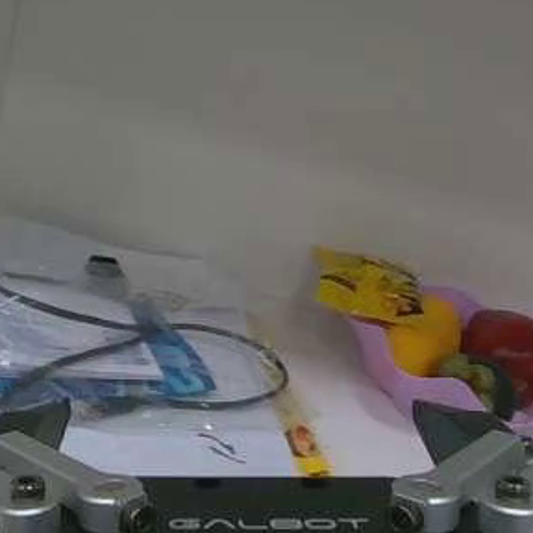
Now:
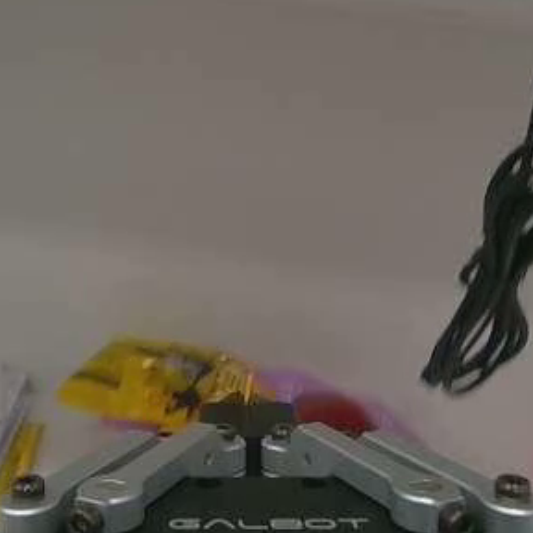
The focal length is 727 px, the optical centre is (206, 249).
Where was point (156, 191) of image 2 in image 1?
[376, 127]
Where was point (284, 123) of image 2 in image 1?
[499, 84]
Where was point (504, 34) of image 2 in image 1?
out of view
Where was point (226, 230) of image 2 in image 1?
[427, 168]
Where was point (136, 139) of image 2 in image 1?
[370, 80]
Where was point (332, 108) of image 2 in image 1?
out of view
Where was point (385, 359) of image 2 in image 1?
[528, 289]
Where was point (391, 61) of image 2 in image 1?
out of view
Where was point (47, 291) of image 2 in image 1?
[258, 201]
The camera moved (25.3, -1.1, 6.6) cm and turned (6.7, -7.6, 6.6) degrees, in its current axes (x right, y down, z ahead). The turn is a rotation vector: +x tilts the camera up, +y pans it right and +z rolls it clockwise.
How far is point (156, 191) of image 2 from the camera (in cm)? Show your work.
Same point in image 1: (376, 127)
Lens distortion: small
With the camera's turn undone = (376, 127) rotated by (-6.7, 7.6, -6.6) degrees = (467, 185)
Parallax in x = 467 - 156 = 311 px
Pixels from centre = 467 - 206 = 261 px
Depth = (focal length * move right - pixels from centre * move ahead) / parallax = (727 * 25.3 - 261 * 6.6) / 311 = (18393.1 - 1722.6) / 311 = 16670.5 / 311 = 53.6 cm
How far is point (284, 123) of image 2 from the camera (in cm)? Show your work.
Same point in image 1: (499, 84)
Lens distortion: small
With the camera's turn undone = (499, 84) rotated by (-6.7, 7.6, -6.6) degrees = (592, 125)
Parallax in x = 592 - 284 = 308 px
Pixels from centre = 592 - 206 = 386 px
Depth = (focal length * move right - pixels from centre * move ahead) / parallax = (727 * 25.3 - 386 * 6.6) / 308 = (18393.1 - 2547.6) / 308 = 15845.5 / 308 = 51.4 cm
